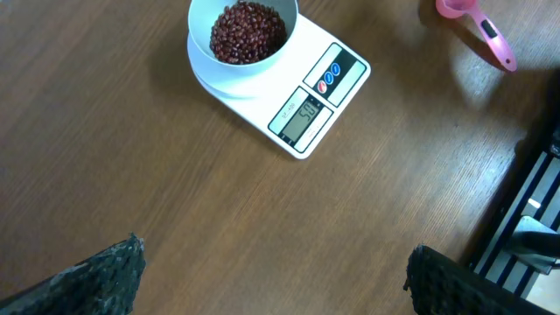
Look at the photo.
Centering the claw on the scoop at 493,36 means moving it 26.8 cm to the right and 5.4 cm up.
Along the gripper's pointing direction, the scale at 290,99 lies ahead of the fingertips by 28.0 cm.
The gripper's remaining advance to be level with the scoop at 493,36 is 31.6 cm.
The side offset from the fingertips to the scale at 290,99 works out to 1.3 cm to the right.
